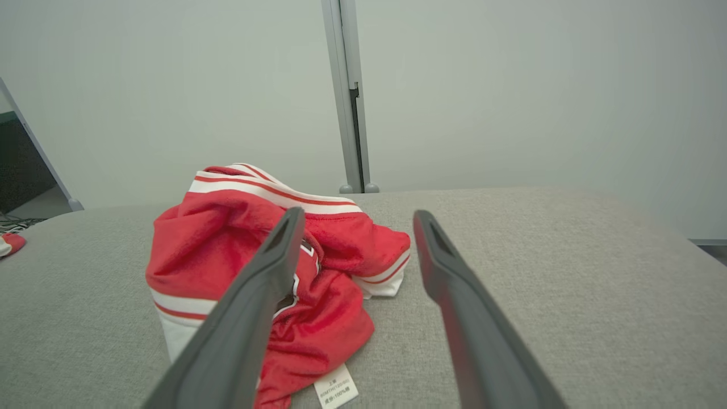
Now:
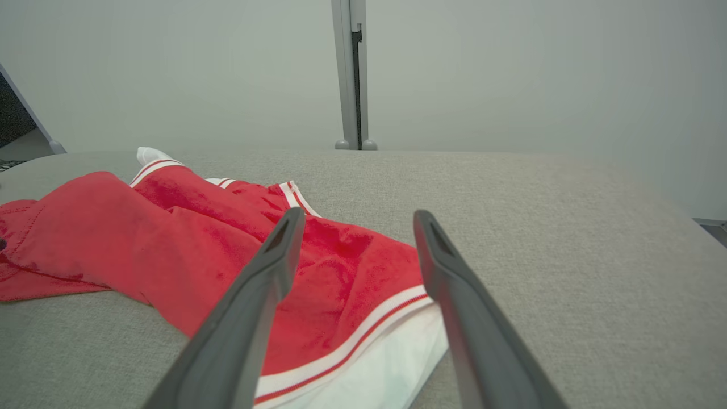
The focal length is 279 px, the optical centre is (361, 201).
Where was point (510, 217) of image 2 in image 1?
[506, 248]
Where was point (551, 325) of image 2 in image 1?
[553, 347]
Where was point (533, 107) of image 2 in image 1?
[522, 144]
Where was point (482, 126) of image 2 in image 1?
[477, 165]
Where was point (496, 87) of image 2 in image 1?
[485, 129]
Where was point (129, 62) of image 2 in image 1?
[149, 124]
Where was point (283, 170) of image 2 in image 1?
hidden
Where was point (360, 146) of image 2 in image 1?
[363, 190]
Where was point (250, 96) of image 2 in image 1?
[259, 150]
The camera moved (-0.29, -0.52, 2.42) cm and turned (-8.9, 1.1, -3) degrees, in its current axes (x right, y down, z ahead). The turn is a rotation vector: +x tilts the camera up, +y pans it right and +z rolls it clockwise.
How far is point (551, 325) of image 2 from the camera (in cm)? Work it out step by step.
Same point in image 1: (553, 347)
Lens distortion: small
With the camera's turn undone = (553, 347) rotated by (8.9, -1.1, 3) degrees = (527, 303)
Shift in x = 527 - 551 = -24 px
Pixels from centre = 527 - 361 = 166 px
Depth = (focal length · move right - pixels from centre · move ahead) / shift = (279 · (-0.29) - 166 · 2.42) / (-24) = (-80.91 - 401.72) / (-24) = -482.63 / (-24) = 20.1 cm
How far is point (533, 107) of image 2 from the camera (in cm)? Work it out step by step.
Same point in image 1: (522, 144)
Lens distortion: small
With the camera's turn undone = (522, 144) rotated by (8.9, -1.1, 3) degrees = (526, 107)
Shift in x = 526 - 533 = -7 px, too small to triangulate
Estimated depth ≈ 60.2 cm
